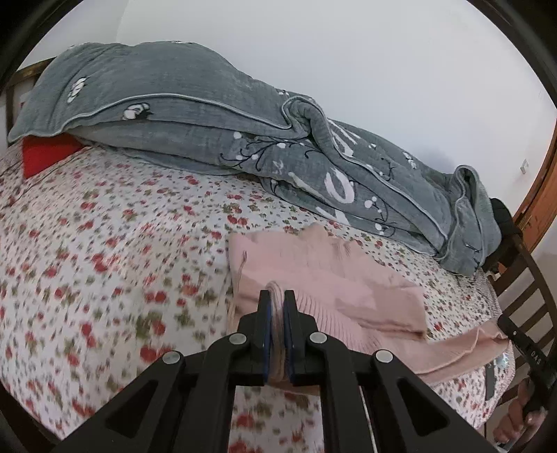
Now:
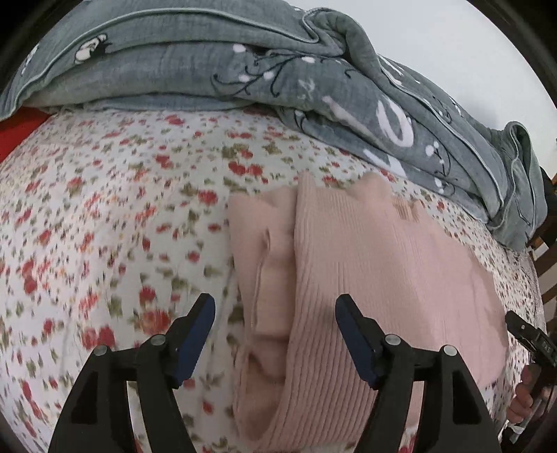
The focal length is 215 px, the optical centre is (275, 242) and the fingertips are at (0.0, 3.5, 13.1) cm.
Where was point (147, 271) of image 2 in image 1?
[186, 267]
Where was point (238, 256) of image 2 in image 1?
[233, 263]
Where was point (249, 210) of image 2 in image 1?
[239, 243]
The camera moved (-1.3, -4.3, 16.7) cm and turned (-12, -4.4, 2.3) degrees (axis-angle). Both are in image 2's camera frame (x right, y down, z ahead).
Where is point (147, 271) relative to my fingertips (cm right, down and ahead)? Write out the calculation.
In image 1: (186, 267)
Lens distortion: too large to triangulate
Estimated depth ≈ 13.8 cm
Right of the camera ≈ -9.4 cm
Down from the camera ≈ 2.2 cm
Offset = (right, down, depth) - fingertips = (-9.4, 2.2, 13.8) - (0.0, 3.5, 13.1) = (-9.4, -1.3, 0.7) cm
Would the fingertips close on that exact spot? no
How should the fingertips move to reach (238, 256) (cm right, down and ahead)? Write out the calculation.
In image 1: (233, 263)
Lens distortion: small
With the camera's turn undone = (233, 263) rotated by (12, 4.4, -2.3) degrees = (250, 219)
Parallax in y = 219 - 256 = -37 px
Pixels from centre = 219 - 242 = -23 px
Depth = (focal length * move down - pixels from centre * move ahead) / parallax = (215 * (-4.3) - (-23) * 16.7) / (-37) = (-924.5 - (-384.1)) / (-37) = -540.4 / (-37) = 14.6 cm
Right of the camera = (x - centre x) * depth / focal length = (238 - 275) * 14.6 / 215 = -2.5 cm
Down from the camera = (y - centre y) * depth / focal length = (256 - 242) * 14.6 / 215 = 1.0 cm
Offset = (right, down, depth) - fingertips = (-2.5, 1.0, 14.6) - (0.0, 3.5, 13.1) = (-2.5, -2.5, 1.5) cm
Would the fingertips close on that exact spot? no
